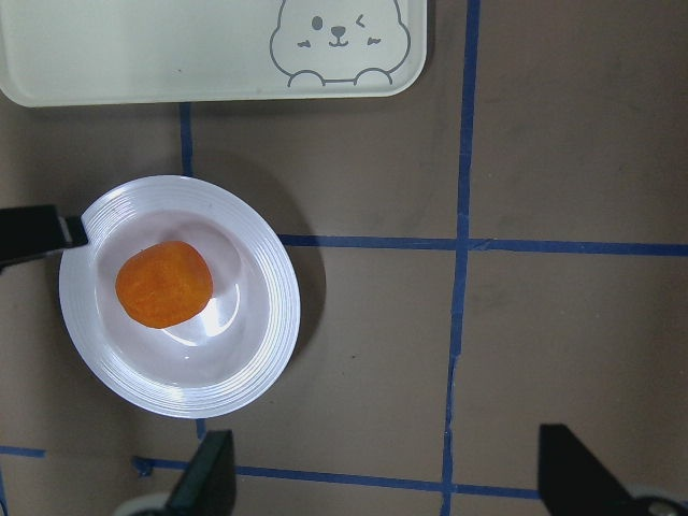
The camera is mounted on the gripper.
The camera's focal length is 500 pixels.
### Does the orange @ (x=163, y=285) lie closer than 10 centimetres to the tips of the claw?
no

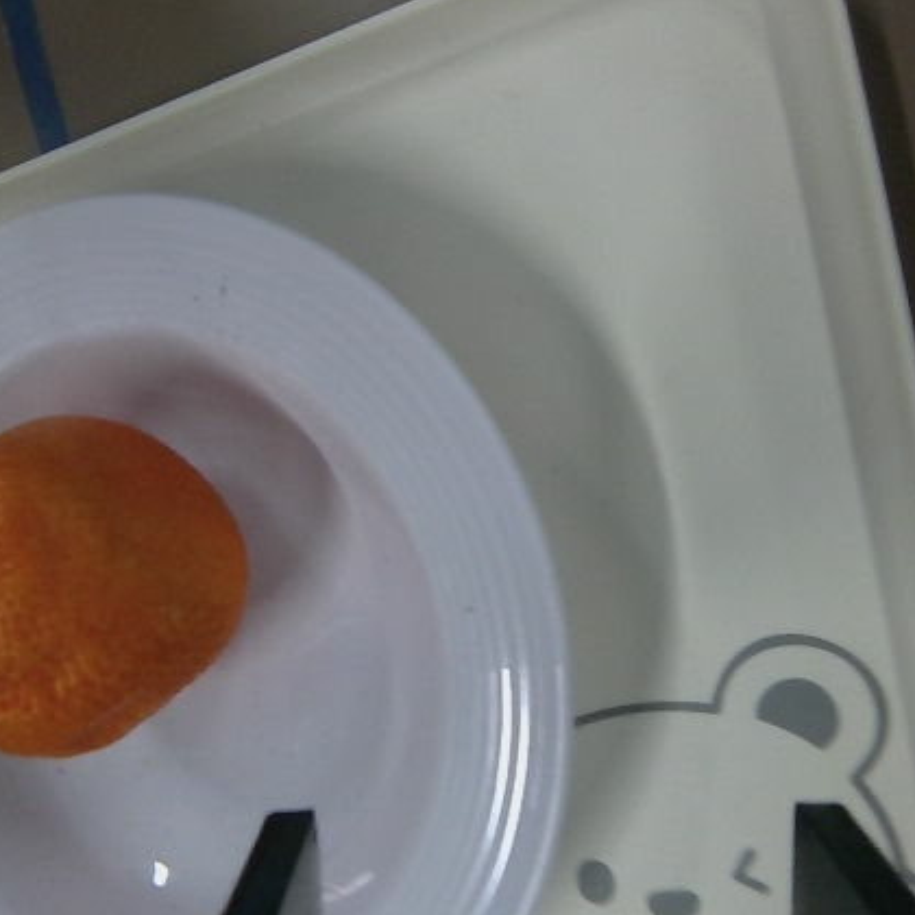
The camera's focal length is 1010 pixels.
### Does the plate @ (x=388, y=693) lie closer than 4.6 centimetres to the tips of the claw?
no

